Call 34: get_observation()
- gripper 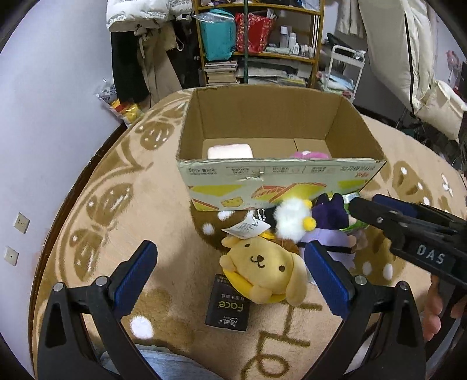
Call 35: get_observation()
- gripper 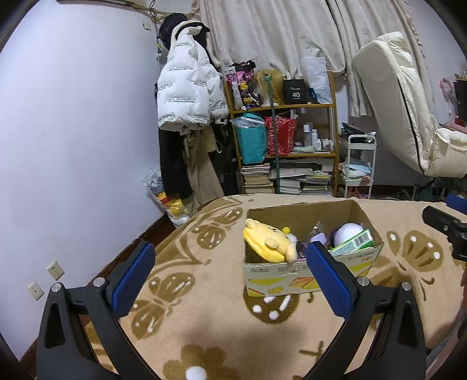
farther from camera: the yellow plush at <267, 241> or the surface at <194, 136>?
The surface at <194, 136>.

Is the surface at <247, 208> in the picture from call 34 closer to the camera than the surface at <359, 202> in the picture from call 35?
Yes.

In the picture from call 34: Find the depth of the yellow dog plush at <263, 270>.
About 6.0 in.

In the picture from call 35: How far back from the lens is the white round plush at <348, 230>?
About 11.0 in.

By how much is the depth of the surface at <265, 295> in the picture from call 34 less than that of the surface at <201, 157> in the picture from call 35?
40.9 in.

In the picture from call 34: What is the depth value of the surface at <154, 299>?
About 7.0 in.

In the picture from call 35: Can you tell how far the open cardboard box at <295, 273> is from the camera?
About 9.6 in.

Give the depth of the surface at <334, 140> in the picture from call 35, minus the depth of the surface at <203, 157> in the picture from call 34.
28.1 in.

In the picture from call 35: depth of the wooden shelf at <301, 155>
About 42.9 in.

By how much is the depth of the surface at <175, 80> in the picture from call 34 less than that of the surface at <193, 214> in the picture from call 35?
14.7 in.

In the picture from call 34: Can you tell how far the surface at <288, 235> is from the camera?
About 7.6 in.

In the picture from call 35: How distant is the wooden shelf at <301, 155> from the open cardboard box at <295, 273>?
About 38.8 in.

